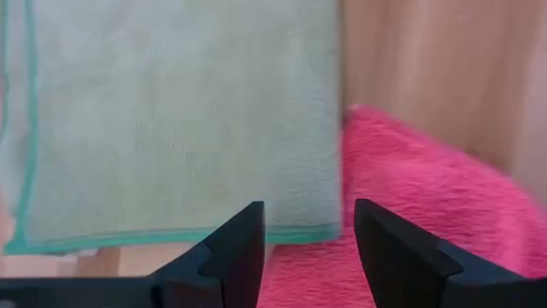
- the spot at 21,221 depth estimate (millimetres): 200
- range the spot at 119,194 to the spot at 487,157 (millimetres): 179
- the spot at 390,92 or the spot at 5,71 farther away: spot at 5,71
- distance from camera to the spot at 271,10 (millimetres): 151
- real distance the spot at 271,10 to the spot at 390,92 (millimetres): 67
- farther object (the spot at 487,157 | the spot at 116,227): spot at 116,227
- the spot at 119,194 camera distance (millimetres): 177
